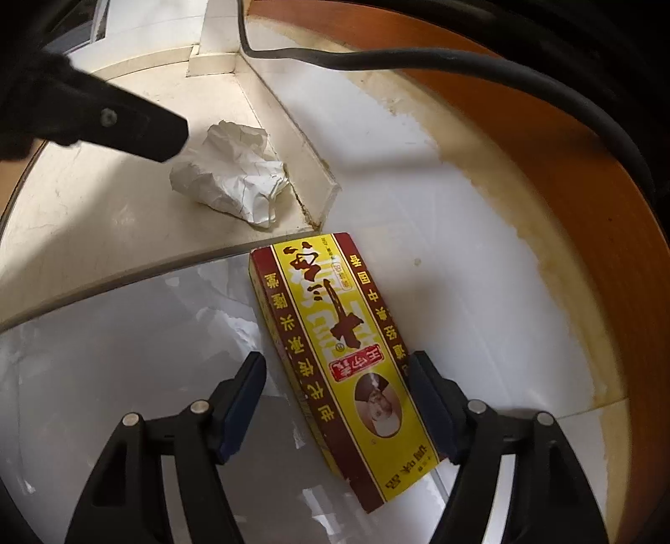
What is the true 3D distance from the spot at pixel (512, 459) to the spot at pixel (472, 246)? Answer in centimetres. 9.9 cm
Depth-wise, how much farther is the spot at pixel (414, 295) than the spot at pixel (472, 246)? Answer in centimetres. 3.4 cm
How far away from the viewer does the spot at pixel (302, 236) sit? Answer in centimetres. 18.0 cm
Now determine: the spot at pixel (398, 492) or the spot at pixel (122, 210), which is farther from the camera? the spot at pixel (122, 210)
Range to the spot at pixel (512, 459)? Answer in centimetres. 7.6 cm
Based on this photo, what's the distance between the spot at pixel (414, 295) and the spot at pixel (302, 236)? Answer in centimetres. 9.5 cm
Distance of the spot at pixel (317, 346) from camera < 9 cm? Reply YES or NO. NO
